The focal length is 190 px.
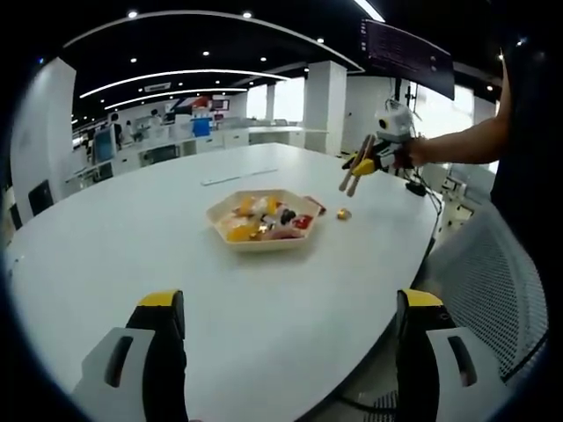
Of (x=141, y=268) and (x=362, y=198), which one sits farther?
(x=362, y=198)

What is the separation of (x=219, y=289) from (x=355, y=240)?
0.253 metres

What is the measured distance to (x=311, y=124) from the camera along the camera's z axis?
4.101m

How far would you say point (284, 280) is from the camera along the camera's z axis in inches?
9.80

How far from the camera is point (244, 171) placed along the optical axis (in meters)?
0.678

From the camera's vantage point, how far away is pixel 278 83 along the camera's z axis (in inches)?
199.42

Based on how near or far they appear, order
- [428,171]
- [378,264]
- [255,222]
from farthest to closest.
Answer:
[428,171] → [255,222] → [378,264]

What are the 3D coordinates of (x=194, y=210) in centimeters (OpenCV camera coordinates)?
(-22.7, -0.8, 40.8)

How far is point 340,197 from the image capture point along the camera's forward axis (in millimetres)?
513

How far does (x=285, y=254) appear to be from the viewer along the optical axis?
29.6 centimetres

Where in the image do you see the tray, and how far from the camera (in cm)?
[262,244], 28.0 cm

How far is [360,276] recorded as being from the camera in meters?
0.255

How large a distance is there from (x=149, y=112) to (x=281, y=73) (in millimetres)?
4883

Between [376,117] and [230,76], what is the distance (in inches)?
262.13

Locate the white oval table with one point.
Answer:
(106, 255)

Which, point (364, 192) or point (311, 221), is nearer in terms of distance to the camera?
point (311, 221)

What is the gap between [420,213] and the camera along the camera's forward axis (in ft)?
1.483

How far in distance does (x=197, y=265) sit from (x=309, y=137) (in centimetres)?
411.1

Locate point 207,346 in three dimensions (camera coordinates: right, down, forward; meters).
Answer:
(-0.088, 0.143, 0.148)
